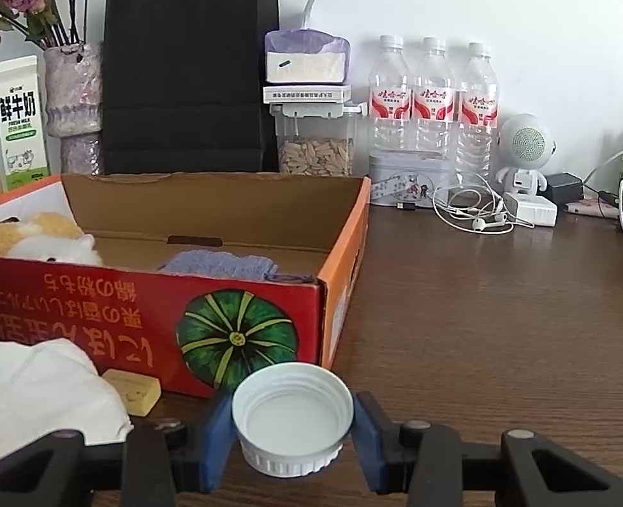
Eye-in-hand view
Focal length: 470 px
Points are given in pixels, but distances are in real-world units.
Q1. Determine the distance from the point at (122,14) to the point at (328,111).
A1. Roughly 35.1 centimeters.

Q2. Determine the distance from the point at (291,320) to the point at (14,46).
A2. Roughly 91.5 centimeters.

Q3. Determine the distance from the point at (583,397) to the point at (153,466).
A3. Roughly 24.7 centimeters.

